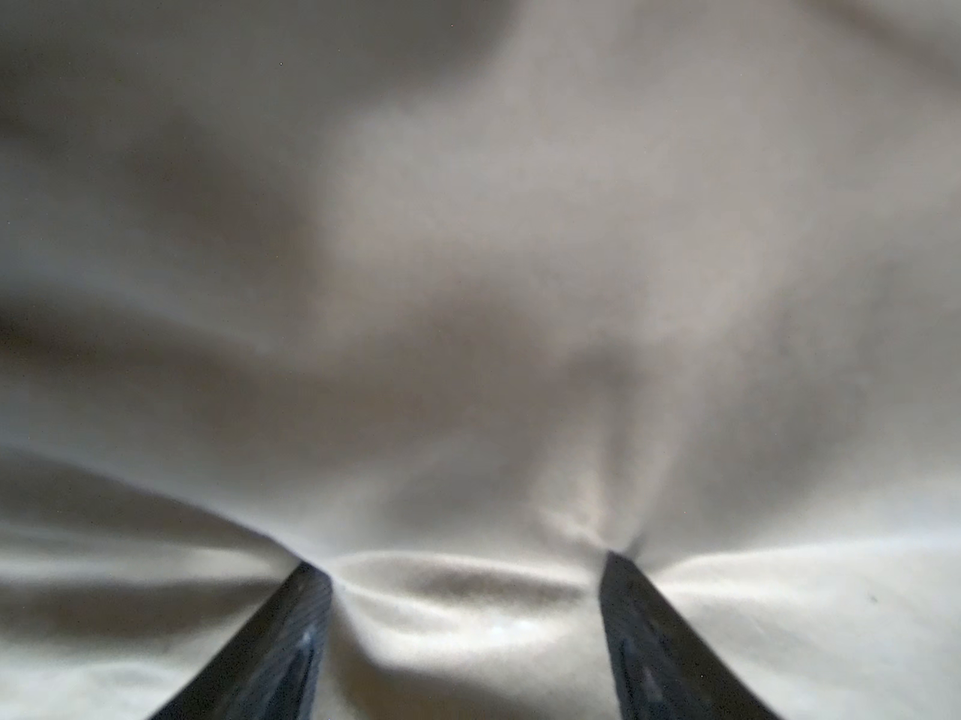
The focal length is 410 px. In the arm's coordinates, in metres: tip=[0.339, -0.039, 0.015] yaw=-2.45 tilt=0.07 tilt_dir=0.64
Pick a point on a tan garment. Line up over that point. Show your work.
Tan garment: pixel (300, 178)
Where the gripper would land: (465, 581)
Offset right in the picture ~ -0.025 m
Offset up in the picture ~ 0.082 m
Picture right, in the arm's axes = (cos(yaw), sin(yaw)) = (cos(-2.45), sin(-2.45)) = (-0.770, -0.638)
Picture up, in the arm's axes = (-sin(yaw), cos(yaw)) = (0.638, -0.770)
Move = offset right * picture right + offset up * picture up = -0.025 * (-0.770, -0.638) + 0.082 * (0.638, -0.770) = (0.072, -0.047) m
Goal = tip + move = (0.339, -0.039) + (0.072, -0.047) = (0.411, -0.086) m
Distance to move = sqrt(0.072**2 + (-0.047)**2) = 0.086 m
Already lined up (within 0.02 m)? 0.086 >= 0.02, so no
